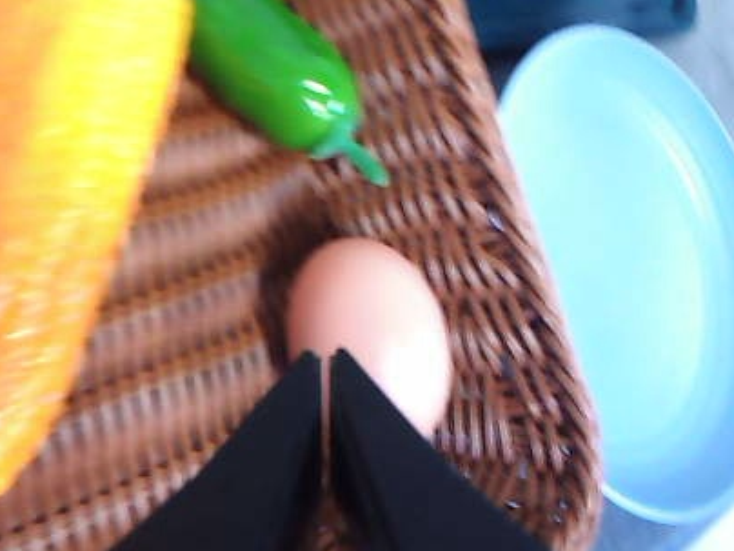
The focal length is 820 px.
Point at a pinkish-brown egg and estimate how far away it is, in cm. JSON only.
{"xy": [362, 300], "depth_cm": 22.2}
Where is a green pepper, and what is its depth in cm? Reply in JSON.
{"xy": [266, 62], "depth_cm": 22.4}
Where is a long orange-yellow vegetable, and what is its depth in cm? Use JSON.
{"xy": [71, 46], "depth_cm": 17.5}
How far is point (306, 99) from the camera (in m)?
0.23
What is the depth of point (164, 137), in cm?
23.6
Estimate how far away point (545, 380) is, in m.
0.24
